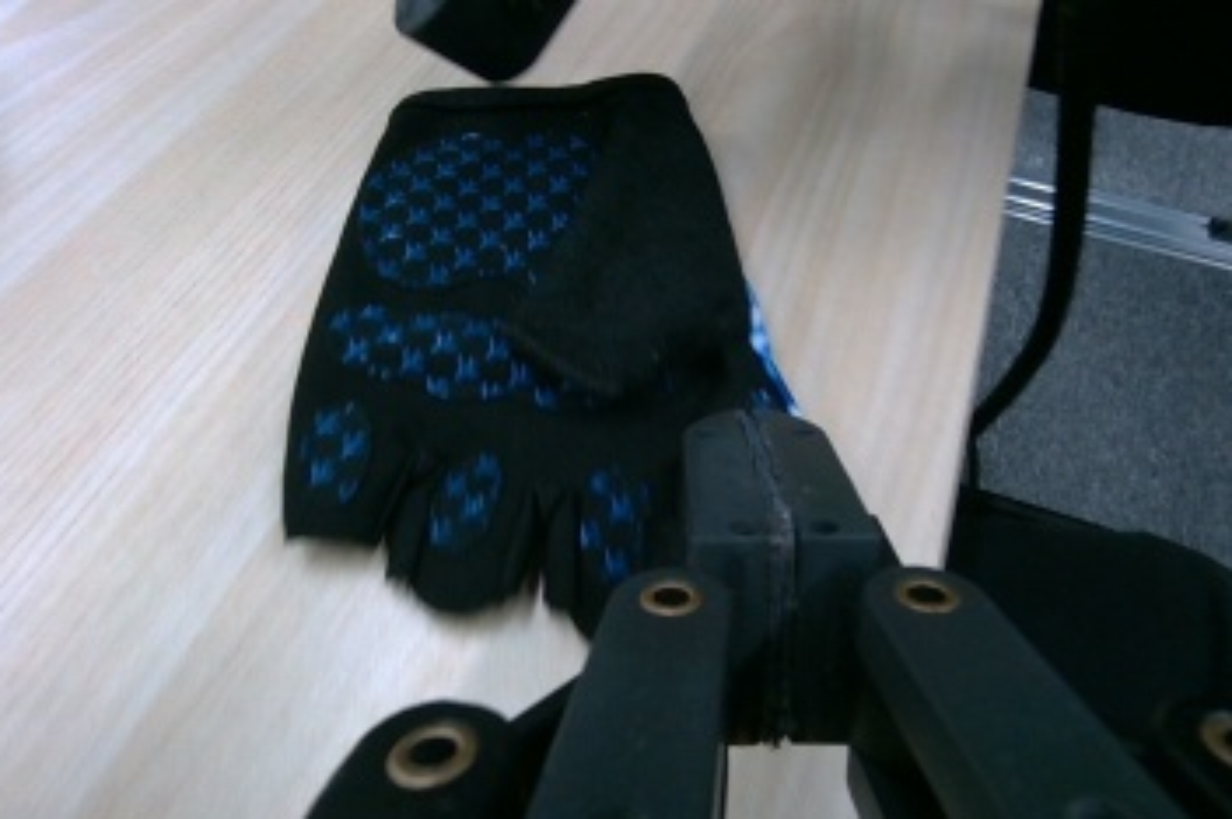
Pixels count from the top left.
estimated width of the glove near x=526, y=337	8.5 centimeters
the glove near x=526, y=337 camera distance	13.8 centimeters
